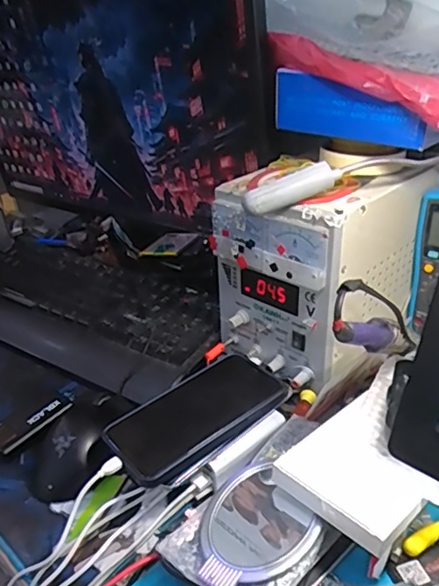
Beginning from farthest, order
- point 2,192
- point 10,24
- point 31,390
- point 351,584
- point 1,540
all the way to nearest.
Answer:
point 2,192, point 10,24, point 31,390, point 1,540, point 351,584

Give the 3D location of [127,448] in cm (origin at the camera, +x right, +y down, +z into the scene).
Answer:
(-7.8, 13.1, 45.0)

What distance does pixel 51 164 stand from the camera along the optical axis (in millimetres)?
908

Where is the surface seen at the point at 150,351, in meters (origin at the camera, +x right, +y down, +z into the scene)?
(-0.079, 0.067, 0.614)

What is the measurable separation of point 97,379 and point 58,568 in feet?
0.806

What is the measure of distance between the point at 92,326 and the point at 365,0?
19.04 inches

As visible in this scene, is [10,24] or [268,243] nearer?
[268,243]

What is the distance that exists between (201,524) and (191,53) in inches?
19.40

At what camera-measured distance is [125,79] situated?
27.43 inches

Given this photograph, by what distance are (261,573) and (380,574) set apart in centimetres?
9.5

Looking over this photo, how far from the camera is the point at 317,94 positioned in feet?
1.711

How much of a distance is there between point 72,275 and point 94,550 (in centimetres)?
44.0

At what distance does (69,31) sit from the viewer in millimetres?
727

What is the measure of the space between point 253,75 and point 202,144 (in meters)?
0.116

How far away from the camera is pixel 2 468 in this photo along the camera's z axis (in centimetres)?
52.2

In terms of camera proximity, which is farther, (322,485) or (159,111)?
(159,111)

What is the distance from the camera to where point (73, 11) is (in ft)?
2.332

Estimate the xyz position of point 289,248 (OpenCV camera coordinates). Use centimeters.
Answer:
(6.4, -4.0, 49.3)

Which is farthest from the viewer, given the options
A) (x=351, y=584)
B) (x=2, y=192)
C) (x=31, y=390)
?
(x=2, y=192)

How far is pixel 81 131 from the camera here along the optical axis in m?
0.813

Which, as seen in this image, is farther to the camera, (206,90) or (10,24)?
(10,24)

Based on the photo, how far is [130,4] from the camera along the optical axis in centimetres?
64.5

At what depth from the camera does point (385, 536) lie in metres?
0.357
